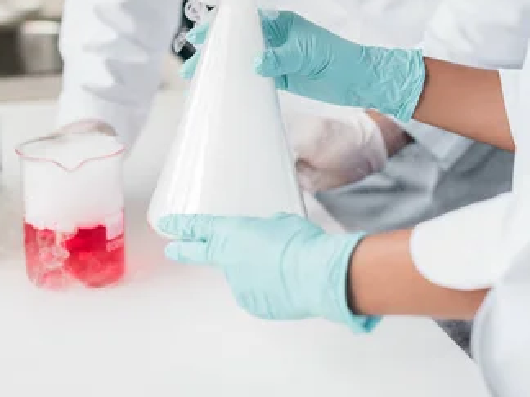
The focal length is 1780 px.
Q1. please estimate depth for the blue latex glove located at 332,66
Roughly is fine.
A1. Maybe 5 ft.

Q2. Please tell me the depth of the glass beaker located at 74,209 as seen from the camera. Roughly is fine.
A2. Roughly 5 ft from the viewpoint.

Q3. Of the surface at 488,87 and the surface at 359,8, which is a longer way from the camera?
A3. The surface at 359,8 is further away.

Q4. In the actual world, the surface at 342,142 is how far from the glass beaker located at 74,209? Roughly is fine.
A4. Looks like 1 ft.

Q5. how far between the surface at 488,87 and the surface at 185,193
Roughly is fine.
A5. Just about 1 ft.

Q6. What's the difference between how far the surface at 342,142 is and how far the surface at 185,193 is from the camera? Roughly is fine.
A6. 1 ft farther.

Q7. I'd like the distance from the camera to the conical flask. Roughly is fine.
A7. It's 4 ft away.

